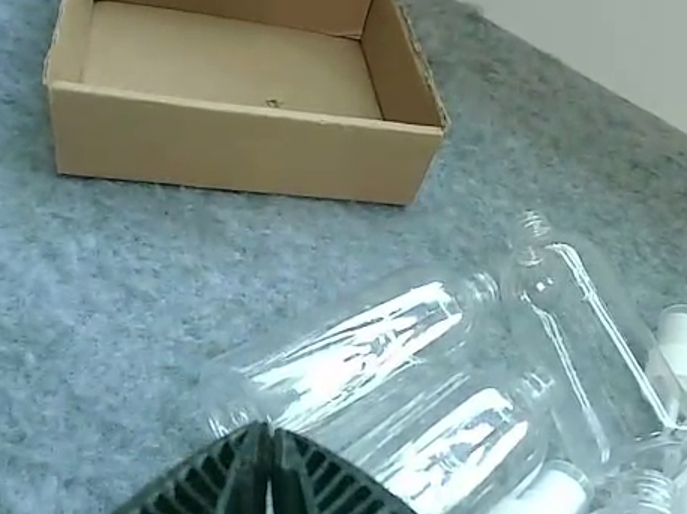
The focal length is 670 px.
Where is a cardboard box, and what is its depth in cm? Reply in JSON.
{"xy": [228, 144], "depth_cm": 26.2}
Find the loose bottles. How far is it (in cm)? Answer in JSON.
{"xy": [363, 355], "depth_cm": 24.3}
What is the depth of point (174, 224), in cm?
26.4
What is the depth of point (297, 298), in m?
0.25
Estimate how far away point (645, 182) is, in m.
0.36
